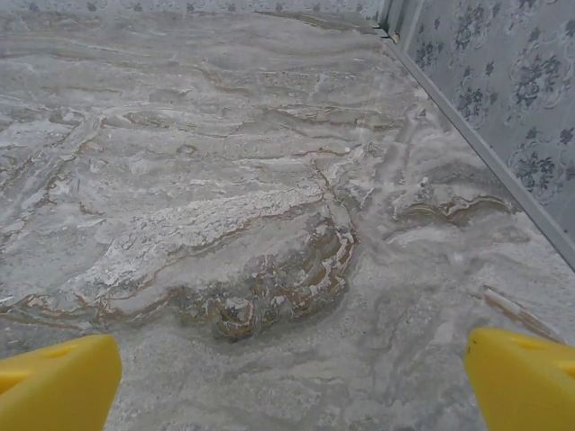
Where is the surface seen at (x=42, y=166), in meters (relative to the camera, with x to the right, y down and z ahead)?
(-0.170, -0.034, 0.243)

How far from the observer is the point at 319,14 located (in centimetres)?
45.6

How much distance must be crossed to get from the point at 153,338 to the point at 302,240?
9.9cm

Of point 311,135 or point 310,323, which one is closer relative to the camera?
point 310,323

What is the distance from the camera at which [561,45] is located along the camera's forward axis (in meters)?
0.291

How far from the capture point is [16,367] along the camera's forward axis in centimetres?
7.3

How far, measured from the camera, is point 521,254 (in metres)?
0.226

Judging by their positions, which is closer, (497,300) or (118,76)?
(497,300)

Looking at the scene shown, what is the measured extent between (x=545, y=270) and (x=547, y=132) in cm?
15.6

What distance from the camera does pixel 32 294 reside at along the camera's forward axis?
0.601 ft

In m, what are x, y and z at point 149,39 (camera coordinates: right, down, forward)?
(-0.149, -0.190, 0.376)

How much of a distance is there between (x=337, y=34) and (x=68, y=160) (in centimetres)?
32.9

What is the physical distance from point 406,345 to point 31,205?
238mm

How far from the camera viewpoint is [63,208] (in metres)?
0.221

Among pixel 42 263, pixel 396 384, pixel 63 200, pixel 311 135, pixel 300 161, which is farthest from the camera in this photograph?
pixel 311 135

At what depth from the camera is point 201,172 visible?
25.1 cm

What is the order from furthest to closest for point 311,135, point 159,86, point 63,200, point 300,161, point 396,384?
point 159,86
point 311,135
point 300,161
point 63,200
point 396,384

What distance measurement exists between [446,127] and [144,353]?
29.4 cm

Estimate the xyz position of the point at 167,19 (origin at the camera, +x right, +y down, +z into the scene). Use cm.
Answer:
(-14.2, -23.1, 41.1)

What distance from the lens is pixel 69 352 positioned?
0.080m

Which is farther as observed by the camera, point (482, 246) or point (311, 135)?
point (311, 135)

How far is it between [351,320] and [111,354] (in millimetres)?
127

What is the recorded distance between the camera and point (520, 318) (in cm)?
19.6
